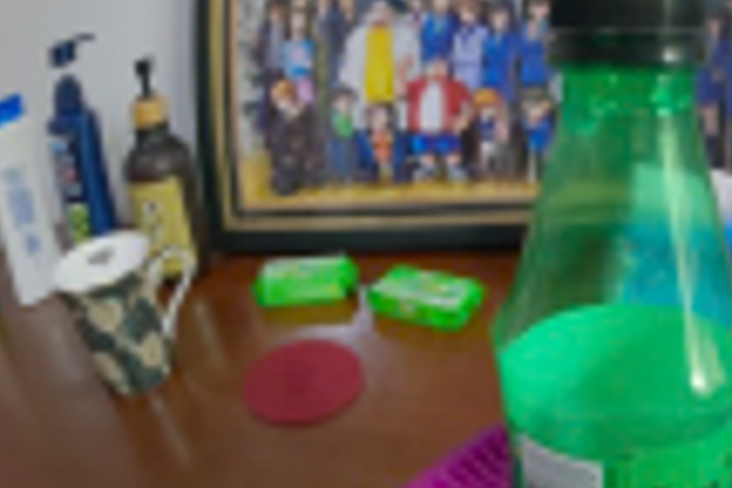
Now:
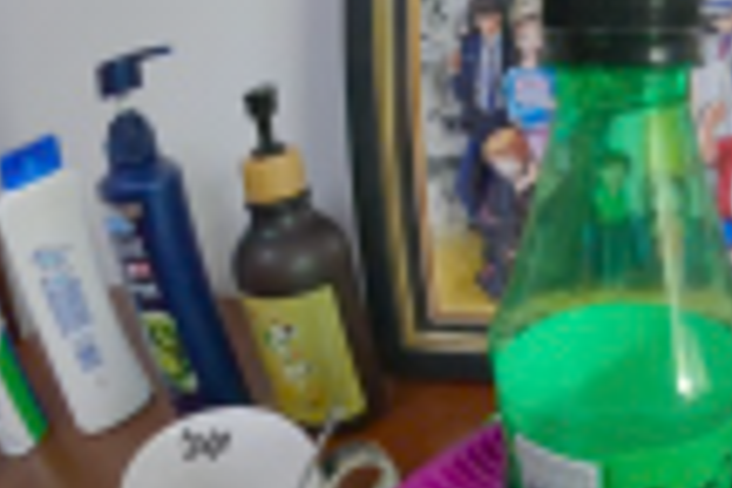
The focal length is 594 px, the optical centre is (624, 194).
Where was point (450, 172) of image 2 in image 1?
[254, 112]
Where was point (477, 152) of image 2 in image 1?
[268, 97]
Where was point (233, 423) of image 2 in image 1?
[114, 243]
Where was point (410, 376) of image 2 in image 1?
[228, 250]
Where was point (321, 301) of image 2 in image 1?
[171, 187]
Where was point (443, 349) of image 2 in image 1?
[248, 228]
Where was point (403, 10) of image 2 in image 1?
[228, 6]
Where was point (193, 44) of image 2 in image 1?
[106, 33]
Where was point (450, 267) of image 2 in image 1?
[255, 177]
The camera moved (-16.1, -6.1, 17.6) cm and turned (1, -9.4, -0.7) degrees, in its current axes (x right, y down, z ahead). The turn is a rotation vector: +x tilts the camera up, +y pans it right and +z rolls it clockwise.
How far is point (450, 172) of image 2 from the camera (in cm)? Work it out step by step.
In image 1: (254, 112)
Lens distortion: too large to triangulate
Depth by eye ≈ 35.5 cm
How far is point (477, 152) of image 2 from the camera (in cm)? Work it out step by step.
In image 1: (268, 97)
Lens distortion: too large to triangulate
Depth by eye ≈ 35.3 cm
